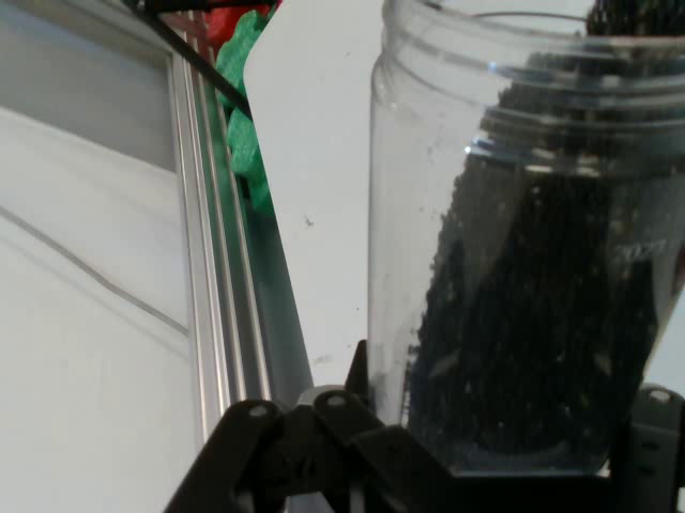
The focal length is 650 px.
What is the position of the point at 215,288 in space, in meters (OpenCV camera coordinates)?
(-0.137, 0.034, 0.695)

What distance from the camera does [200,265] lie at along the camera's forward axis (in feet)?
2.41

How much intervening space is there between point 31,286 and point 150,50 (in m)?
0.52

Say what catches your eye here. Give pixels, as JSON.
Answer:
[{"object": "jar", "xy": [526, 245]}]

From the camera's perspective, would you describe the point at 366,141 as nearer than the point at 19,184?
Yes

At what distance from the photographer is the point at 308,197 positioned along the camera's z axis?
22.62 inches

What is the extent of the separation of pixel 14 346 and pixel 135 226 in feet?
0.74

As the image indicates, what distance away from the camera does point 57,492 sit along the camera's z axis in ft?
1.78

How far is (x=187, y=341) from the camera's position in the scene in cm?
70.8

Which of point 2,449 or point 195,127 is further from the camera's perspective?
point 195,127

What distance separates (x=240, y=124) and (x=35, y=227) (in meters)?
0.28

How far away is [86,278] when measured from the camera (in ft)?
2.25

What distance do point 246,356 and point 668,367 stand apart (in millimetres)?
436

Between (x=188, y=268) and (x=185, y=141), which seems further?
(x=185, y=141)

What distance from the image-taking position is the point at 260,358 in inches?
26.15

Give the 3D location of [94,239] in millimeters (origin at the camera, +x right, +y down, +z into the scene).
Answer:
(-276, -18, 724)

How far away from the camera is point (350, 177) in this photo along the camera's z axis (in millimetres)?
532

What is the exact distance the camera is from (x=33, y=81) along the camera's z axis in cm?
82.4
